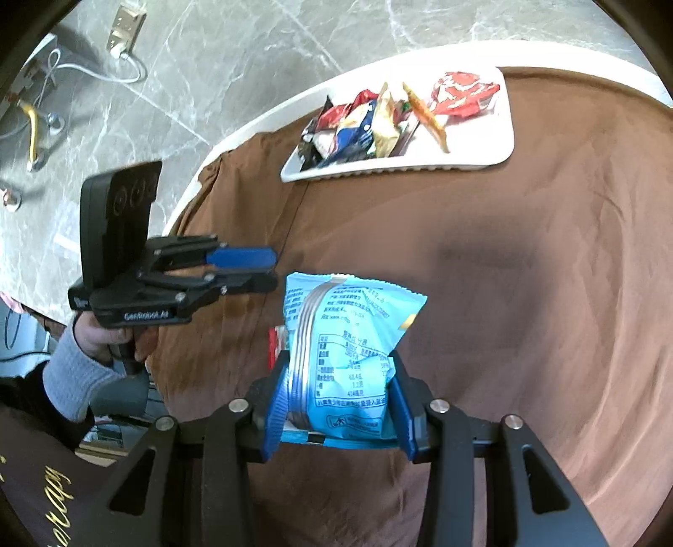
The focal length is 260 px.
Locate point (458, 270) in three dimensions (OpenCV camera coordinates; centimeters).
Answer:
(8.7, -1.4, 16.9)

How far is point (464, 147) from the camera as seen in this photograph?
19.8cm

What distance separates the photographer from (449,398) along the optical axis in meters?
0.141

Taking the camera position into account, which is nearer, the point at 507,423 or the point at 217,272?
the point at 507,423

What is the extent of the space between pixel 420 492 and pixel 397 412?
100 millimetres

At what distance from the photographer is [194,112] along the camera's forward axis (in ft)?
1.445

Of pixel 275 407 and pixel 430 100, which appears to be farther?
pixel 430 100

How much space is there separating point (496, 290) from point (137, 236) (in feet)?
0.885

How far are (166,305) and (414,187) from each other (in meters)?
0.221

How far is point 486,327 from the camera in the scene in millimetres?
144

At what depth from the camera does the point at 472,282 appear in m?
0.160

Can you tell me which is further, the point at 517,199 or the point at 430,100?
the point at 430,100

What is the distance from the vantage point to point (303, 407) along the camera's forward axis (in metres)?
0.097

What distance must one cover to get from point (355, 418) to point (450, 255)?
0.450 feet

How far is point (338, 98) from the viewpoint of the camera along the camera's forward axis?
333mm

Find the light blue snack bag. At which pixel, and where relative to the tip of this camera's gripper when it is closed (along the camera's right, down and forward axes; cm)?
(349, 349), offset (0.4, -1.3, -2.9)

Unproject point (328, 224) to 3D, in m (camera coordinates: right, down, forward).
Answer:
(-0.008, -0.069, 0.262)

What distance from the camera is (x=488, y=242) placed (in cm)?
16.1
